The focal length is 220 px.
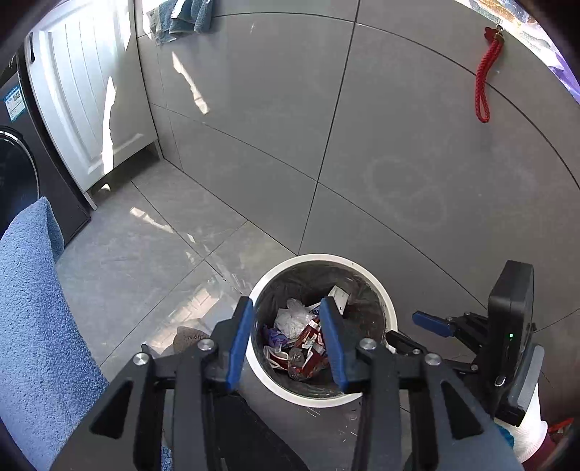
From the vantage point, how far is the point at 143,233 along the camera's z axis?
0.658m

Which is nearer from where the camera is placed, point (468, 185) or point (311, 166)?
point (468, 185)

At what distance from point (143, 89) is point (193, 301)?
78.6 cm

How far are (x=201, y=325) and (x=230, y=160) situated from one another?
445mm

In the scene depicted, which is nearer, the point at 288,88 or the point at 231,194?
the point at 288,88

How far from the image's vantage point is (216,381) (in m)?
0.065

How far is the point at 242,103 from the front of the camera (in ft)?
1.243

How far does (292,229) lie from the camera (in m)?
0.586

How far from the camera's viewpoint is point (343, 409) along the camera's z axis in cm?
44.7

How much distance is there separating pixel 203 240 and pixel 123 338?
0.404 m

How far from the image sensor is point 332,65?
0.225 m

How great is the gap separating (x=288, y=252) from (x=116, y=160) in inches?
30.77

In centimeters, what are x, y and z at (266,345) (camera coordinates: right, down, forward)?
(-3.8, 18.8, 38.2)

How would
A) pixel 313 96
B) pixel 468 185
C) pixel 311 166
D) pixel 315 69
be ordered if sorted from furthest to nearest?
1. pixel 311 166
2. pixel 313 96
3. pixel 315 69
4. pixel 468 185

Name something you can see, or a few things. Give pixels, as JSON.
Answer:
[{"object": "red cord", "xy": [480, 80]}, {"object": "white cabinet", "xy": [90, 100]}, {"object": "blue towel", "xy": [32, 307]}]

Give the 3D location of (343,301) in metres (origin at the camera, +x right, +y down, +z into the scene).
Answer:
(0.109, 0.109, 0.407)

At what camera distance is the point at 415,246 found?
353mm

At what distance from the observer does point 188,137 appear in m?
0.607
